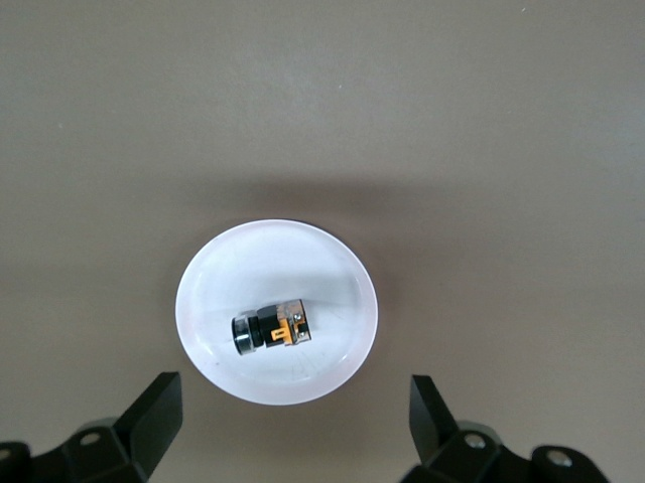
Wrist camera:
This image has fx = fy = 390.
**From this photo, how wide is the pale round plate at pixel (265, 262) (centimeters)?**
~18.4 cm.

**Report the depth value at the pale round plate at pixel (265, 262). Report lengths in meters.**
~0.361 m.

